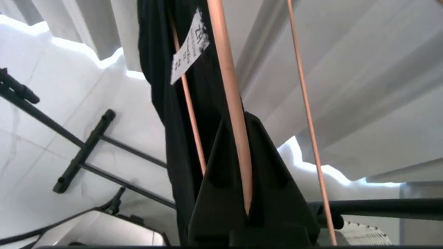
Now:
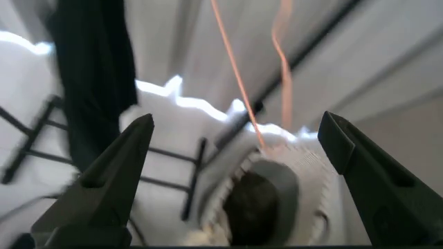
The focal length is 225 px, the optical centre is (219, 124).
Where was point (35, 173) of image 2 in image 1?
[84, 186]
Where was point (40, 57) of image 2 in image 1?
[102, 71]
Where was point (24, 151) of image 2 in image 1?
[79, 163]
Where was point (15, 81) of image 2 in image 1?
[81, 94]
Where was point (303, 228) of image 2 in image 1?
out of view
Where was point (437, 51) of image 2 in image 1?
out of view
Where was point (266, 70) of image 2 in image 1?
[334, 119]
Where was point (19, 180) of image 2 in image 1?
[72, 191]
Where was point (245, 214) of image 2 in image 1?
out of view
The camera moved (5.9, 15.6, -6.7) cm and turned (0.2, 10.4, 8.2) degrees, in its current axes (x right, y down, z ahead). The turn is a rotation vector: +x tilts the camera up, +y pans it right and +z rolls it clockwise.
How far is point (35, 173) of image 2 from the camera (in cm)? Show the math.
Same point in image 1: (84, 186)
Lens distortion: small
Without the rotation = (84, 186) rotated by (-0.2, -10.4, -8.2) degrees = (33, 220)
Parallax in y = 220 - 173 = 47 px
Pixels from centre = 220 - 124 = 96 px
Depth = (focal length × move down - pixels from centre × move ahead) / parallax = (225 × 15.6 - 96 × (-6.7)) / 47 = (3510 - (-643.2)) / 47 = 4153.2 / 47 = 88.4 cm
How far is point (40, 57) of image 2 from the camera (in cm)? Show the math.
Same point in image 1: (102, 71)
Lens distortion: small
Without the rotation = (102, 71) rotated by (-0.2, -10.4, -8.2) degrees = (37, 88)
Parallax in y = 88 - 57 = 31 px
Pixels from centre = 88 - 124 = -36 px
Depth = (focal length × move down - pixels from centre × move ahead) / parallax = (225 × 15.6 - (-36) × (-6.7)) / 31 = (3510 - 241.2) / 31 = 3268.8 / 31 = 105.4 cm
